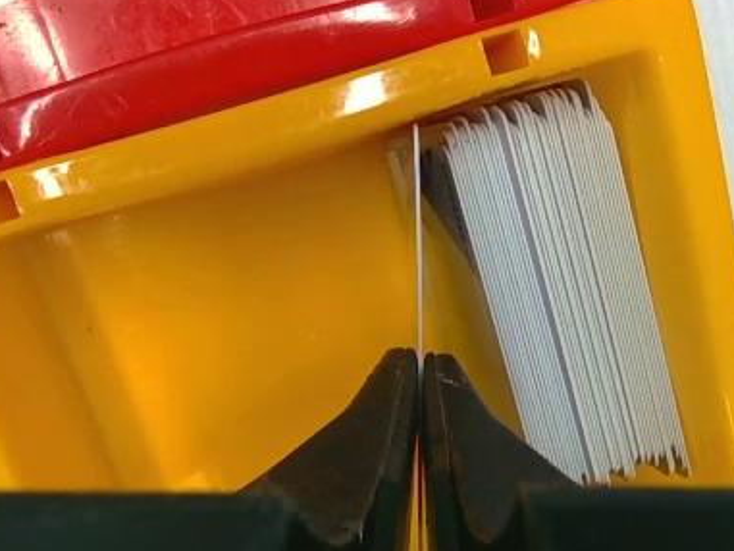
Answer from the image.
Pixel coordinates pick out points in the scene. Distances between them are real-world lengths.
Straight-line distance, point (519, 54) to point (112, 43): 12 cm.
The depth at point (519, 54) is 13 cm.
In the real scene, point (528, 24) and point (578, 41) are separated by 1 cm, point to point.
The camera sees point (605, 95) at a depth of 15 cm.
